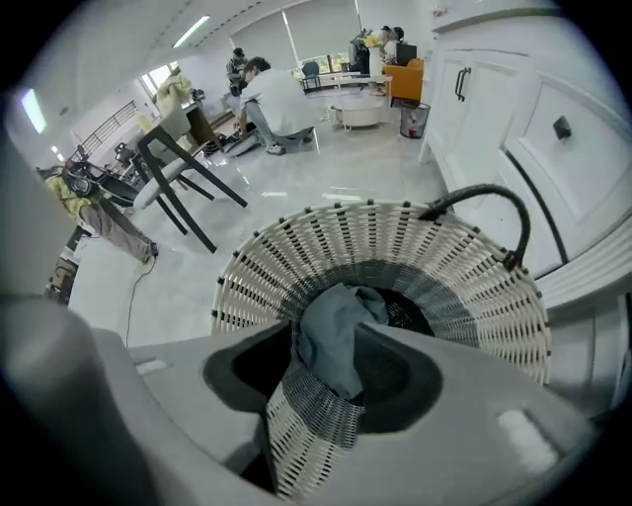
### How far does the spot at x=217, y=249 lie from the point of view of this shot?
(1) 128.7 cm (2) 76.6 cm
2

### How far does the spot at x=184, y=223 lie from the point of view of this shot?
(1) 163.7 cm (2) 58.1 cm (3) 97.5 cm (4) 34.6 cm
3

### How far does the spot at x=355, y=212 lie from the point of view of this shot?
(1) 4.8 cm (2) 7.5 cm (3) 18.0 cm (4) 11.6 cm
3

